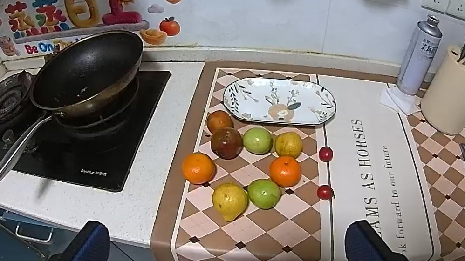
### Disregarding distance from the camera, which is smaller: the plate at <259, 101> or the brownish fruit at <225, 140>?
the brownish fruit

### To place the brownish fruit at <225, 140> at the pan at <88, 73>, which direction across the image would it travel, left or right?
left

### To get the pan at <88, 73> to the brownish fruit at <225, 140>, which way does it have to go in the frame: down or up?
down

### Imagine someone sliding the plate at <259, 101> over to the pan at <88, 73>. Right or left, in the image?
left

